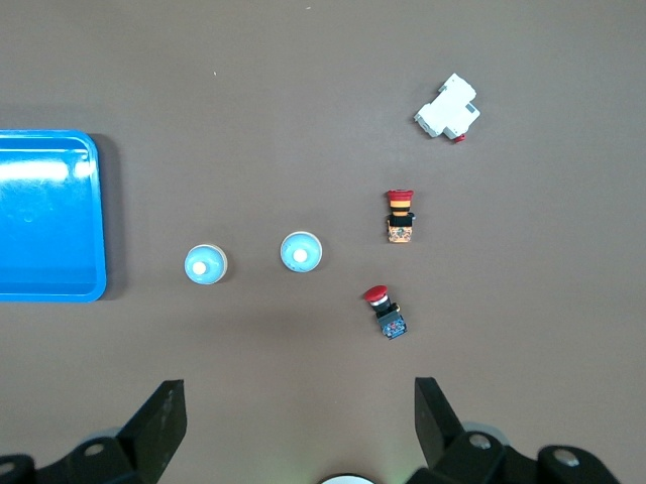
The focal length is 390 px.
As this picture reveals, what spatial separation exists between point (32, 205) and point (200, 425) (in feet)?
1.485

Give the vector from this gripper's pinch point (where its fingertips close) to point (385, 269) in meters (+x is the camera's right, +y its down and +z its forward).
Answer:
(0.104, -0.019, 0.450)

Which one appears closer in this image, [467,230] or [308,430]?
[467,230]

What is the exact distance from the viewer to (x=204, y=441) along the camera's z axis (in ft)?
2.187

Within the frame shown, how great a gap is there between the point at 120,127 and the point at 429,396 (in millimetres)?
631

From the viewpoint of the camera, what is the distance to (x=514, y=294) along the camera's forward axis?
610 mm

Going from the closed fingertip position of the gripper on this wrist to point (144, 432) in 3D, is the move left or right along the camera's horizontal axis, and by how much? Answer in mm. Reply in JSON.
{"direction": "left", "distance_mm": 43}

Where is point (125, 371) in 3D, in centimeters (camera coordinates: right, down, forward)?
(-33.7, 21.7, 65.5)

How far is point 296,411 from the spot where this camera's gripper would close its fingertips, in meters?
0.538

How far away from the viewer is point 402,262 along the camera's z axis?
611mm

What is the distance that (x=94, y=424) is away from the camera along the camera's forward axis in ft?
2.201

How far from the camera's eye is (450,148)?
0.585 m

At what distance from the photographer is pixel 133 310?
25.18 inches

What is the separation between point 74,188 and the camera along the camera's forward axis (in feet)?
2.009

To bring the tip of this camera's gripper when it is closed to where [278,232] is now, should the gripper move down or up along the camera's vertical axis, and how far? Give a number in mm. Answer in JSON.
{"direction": "up", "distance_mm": 77}

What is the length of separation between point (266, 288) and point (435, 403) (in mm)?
517

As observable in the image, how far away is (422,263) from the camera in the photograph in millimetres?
610

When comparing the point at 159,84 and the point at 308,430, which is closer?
the point at 159,84

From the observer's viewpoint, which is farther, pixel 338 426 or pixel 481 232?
pixel 338 426

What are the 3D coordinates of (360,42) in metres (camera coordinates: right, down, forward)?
(0.052, -0.295, 0.569)

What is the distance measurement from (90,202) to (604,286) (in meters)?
0.818

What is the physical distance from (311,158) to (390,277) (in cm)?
22.1

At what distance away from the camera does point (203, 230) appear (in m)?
0.617

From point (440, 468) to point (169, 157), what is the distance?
23.95 inches

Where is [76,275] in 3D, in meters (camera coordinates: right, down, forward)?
(-0.406, 0.053, 0.631)
